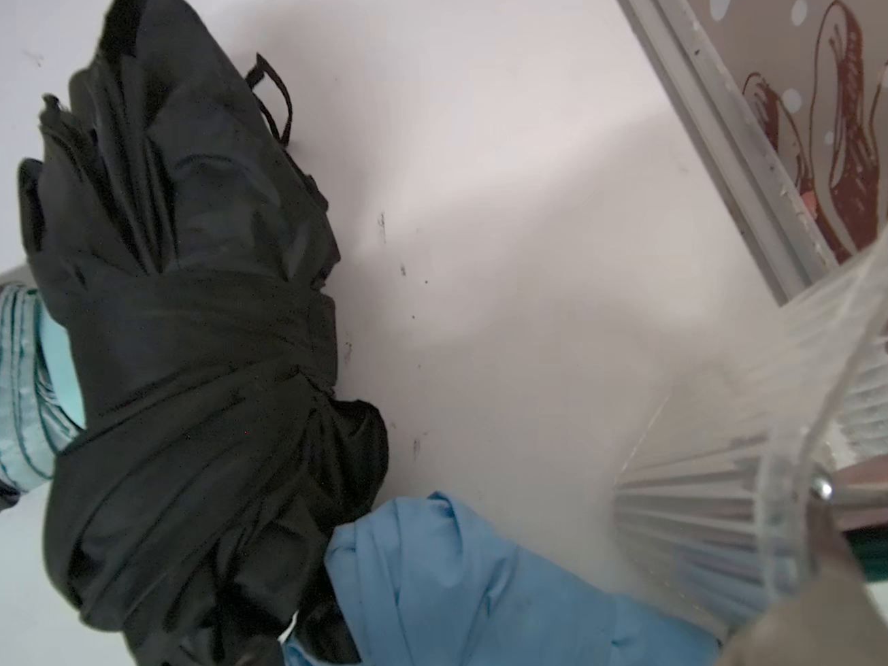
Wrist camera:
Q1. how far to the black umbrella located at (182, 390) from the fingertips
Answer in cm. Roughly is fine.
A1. ~10 cm

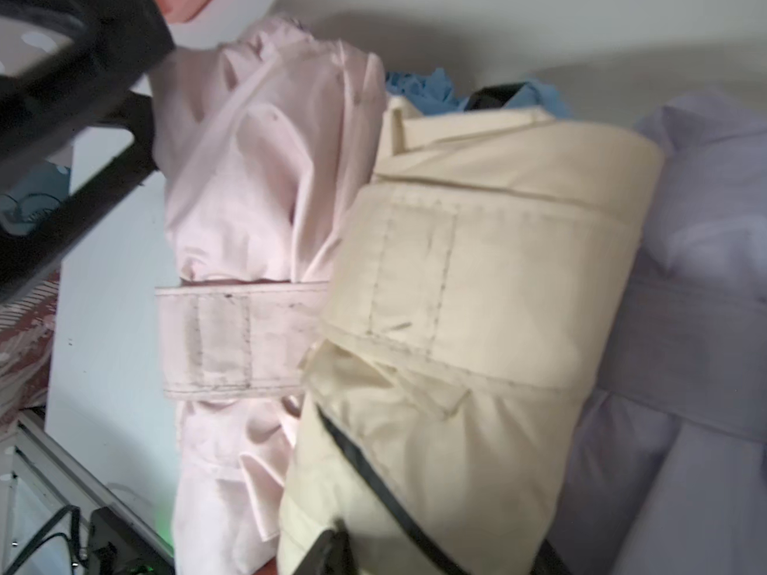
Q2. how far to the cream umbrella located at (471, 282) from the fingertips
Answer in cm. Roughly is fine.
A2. ~6 cm

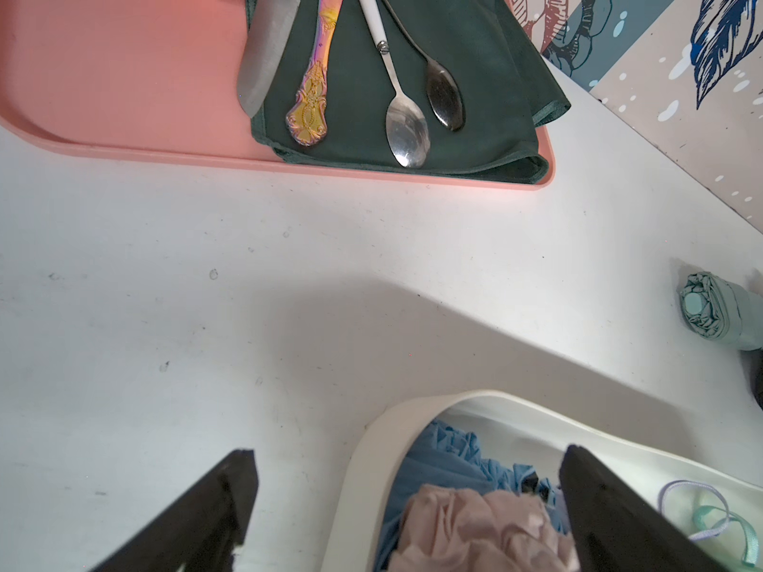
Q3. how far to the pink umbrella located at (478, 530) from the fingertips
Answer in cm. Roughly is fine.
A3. ~3 cm

